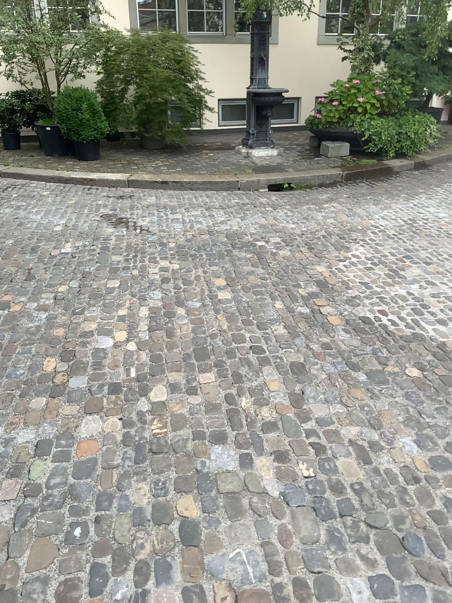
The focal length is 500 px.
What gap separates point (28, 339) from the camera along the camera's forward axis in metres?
3.00

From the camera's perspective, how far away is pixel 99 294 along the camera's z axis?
3.60m

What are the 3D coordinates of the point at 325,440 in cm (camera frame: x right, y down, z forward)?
(45, 65, 225)

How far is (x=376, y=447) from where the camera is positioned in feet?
7.24

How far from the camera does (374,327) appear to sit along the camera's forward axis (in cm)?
321

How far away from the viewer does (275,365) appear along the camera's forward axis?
9.30ft

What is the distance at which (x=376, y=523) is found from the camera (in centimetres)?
185

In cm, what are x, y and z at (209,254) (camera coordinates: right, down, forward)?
(-14, -36, 443)

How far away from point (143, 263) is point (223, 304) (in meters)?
0.98

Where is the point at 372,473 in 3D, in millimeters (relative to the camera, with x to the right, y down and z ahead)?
(608, 739, 2074)

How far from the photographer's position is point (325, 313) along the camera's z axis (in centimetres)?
340

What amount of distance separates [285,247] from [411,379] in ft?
7.20

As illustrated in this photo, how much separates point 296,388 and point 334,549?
0.96 m

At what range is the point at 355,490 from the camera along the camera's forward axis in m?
1.99

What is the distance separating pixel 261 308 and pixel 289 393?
3.23ft

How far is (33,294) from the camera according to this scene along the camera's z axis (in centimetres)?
358
